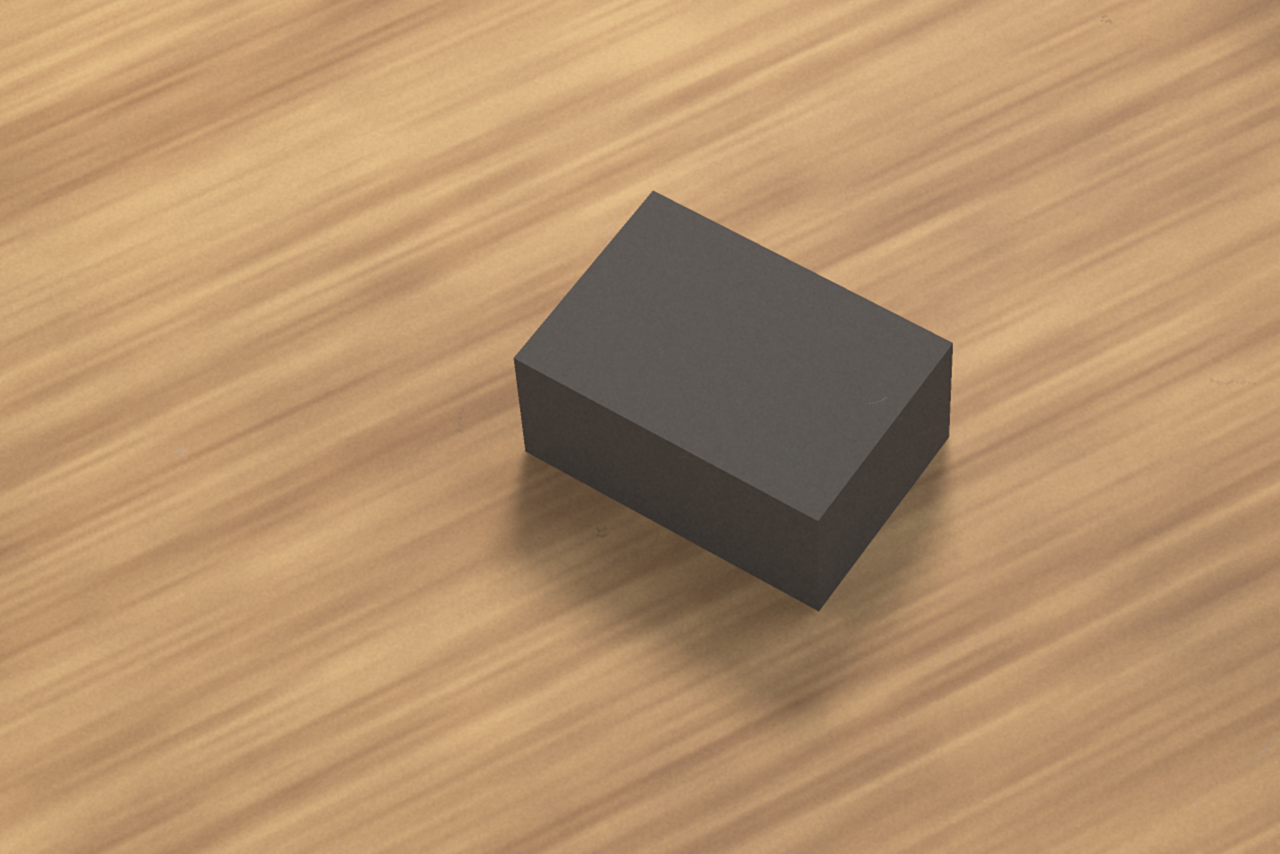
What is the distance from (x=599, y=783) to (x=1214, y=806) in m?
0.106

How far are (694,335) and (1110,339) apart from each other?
0.084 meters

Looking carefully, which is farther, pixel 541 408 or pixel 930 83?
pixel 930 83

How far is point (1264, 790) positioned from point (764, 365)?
0.373 ft

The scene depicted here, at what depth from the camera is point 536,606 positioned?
669 millimetres

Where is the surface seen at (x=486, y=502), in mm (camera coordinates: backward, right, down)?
(-682, -28, 14)

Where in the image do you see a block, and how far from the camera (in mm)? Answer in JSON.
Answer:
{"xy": [735, 398], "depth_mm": 656}

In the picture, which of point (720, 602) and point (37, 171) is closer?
point (720, 602)

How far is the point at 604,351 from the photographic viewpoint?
2.176 ft

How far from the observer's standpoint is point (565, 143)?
728 mm

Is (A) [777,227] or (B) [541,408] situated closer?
(B) [541,408]

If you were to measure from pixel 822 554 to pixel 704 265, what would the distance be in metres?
0.059

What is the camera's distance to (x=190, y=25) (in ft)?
2.458

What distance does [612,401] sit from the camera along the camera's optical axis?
65.7 centimetres

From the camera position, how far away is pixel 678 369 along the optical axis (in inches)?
26.00

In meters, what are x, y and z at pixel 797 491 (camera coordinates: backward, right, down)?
(-0.645, 0.027, 0.011)

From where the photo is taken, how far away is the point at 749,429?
653 mm

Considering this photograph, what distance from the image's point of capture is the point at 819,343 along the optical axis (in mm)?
662
